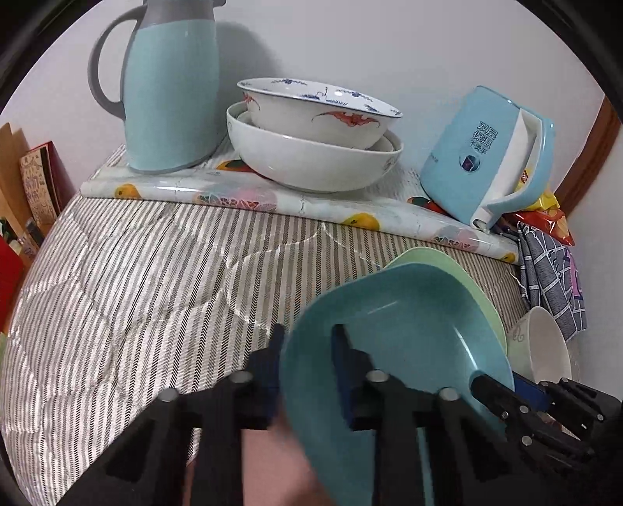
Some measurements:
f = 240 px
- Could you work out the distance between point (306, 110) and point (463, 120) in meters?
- 0.229 metres
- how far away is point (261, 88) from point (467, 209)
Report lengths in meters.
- 0.308 metres
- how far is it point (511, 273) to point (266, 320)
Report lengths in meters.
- 0.359 metres
